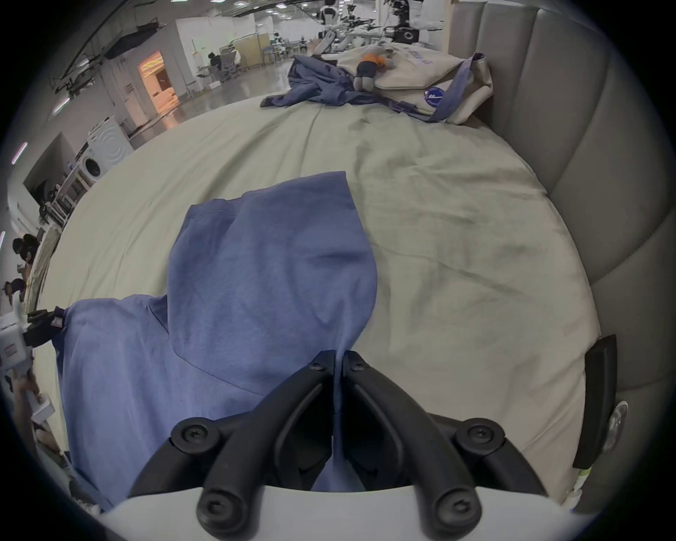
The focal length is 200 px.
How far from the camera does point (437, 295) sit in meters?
0.132

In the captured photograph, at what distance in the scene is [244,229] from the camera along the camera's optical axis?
14.9 centimetres

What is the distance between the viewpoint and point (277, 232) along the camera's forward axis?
0.488 ft

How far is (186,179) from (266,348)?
283 millimetres

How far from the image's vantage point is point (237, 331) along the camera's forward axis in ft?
0.398

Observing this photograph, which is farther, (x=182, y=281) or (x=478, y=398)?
(x=182, y=281)

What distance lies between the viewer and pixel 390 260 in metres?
0.147

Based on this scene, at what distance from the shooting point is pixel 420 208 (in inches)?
6.63

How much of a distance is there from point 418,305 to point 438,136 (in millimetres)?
267

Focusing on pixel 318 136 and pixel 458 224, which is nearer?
pixel 458 224

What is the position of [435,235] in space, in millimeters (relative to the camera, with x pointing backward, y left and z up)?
(-154, -82, 30)

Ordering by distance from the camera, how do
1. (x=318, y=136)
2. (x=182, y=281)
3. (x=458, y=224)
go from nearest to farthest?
(x=182, y=281) < (x=458, y=224) < (x=318, y=136)

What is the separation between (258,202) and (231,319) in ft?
0.318

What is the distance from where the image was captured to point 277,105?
0.328 metres

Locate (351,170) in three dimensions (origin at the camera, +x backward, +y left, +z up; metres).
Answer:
(-0.196, -0.014, 0.107)

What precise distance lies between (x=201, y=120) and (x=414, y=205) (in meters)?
0.637

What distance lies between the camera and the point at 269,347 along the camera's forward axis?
11.5 centimetres

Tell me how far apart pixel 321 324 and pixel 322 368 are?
3.8cm

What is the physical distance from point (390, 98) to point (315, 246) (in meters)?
0.374

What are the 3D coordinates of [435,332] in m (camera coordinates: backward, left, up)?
(-0.121, -0.066, -0.042)

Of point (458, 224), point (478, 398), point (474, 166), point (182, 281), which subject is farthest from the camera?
point (474, 166)

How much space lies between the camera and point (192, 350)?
0.376 feet
